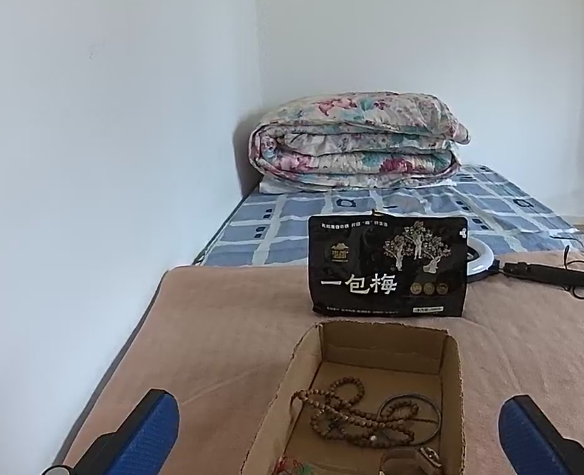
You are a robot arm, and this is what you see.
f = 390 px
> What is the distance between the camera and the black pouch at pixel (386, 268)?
55.7 cm.
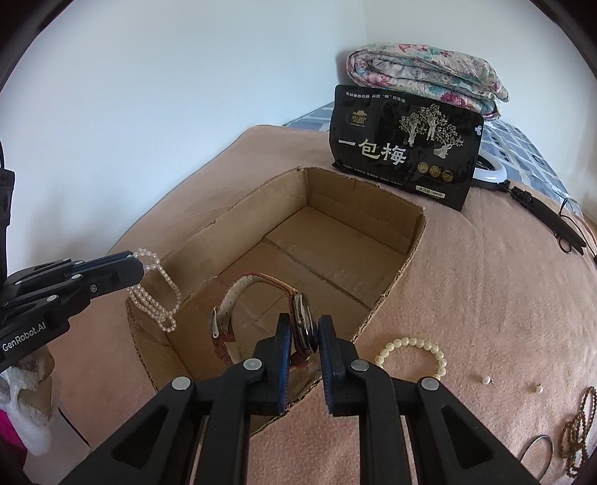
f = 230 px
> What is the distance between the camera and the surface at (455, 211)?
28.7 cm.
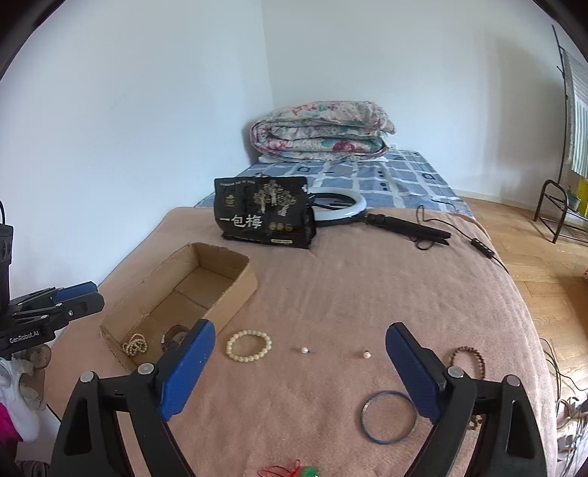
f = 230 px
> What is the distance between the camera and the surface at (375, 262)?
43.1 cm.
